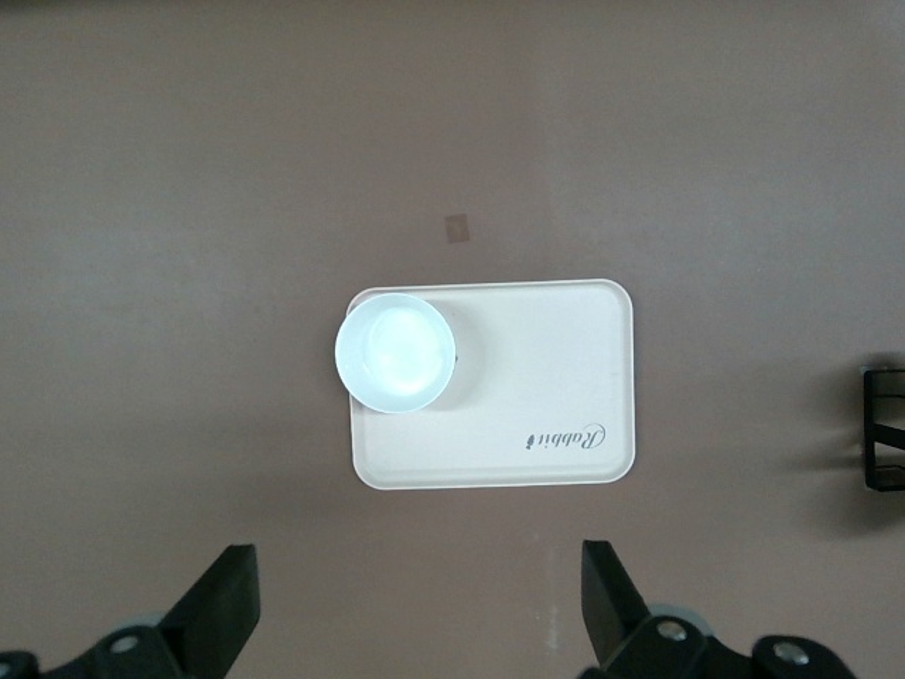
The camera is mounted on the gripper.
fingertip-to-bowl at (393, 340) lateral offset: left: 6 cm
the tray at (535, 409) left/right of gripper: right
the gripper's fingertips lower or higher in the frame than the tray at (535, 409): lower
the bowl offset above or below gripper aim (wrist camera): up: 3 cm
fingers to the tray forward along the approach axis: 43 cm
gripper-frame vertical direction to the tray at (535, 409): down
